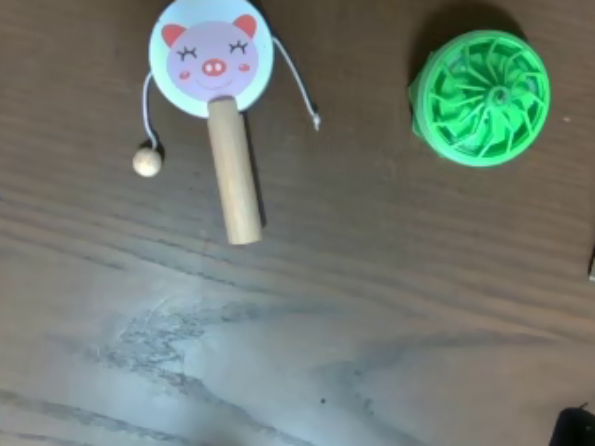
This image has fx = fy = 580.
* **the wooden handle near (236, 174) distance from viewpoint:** 23.3 cm
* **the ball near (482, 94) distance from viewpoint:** 22.2 cm
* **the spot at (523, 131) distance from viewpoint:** 22.7 cm
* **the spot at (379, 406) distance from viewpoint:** 27.1 cm
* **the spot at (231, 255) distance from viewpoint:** 25.3 cm
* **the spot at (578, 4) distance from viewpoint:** 24.8 cm
